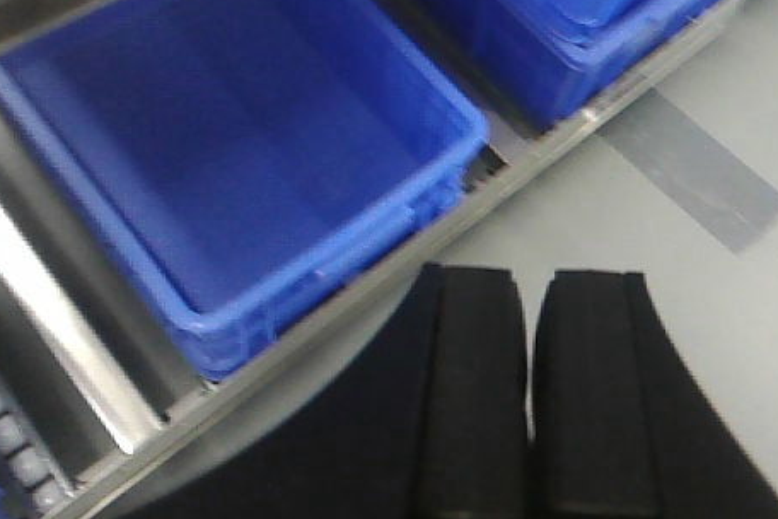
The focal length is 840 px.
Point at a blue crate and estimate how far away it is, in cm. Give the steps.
Location: (244, 128)
Edge pixels: (94, 227), (382, 14)
Span in the image = √((382 − 94)² + (227 − 14)²) = 358 px
Actual span ≈ 37.4 cm
Depth = focal length × actual span / span in the image = 840 × 37.4 / 358 = 87.8 cm
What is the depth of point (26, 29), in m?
0.397
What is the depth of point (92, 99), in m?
0.963
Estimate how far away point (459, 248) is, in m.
1.298
